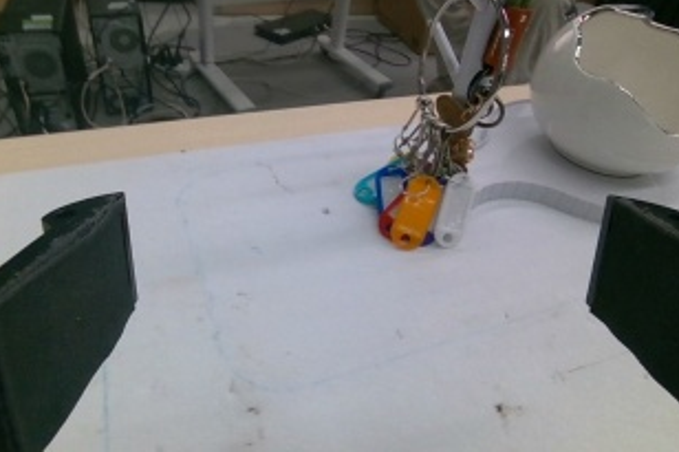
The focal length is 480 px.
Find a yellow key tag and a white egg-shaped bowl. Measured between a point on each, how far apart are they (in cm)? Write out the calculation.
Yellow key tag: at (411, 226), depth ≈ 29.9 cm
White egg-shaped bowl: at (651, 91), depth ≈ 38.6 cm
Gap in the image plane ≈ 23.7 cm
Depth gap = 38.6 − 29.9 = 8.7 cm
Straight-line distance = √(gap in the image plane² + depth gap²) = √(23.7² + 8.7²) = 25.2 cm
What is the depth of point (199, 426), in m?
0.204
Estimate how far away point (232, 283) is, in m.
0.268
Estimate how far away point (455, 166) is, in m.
0.306
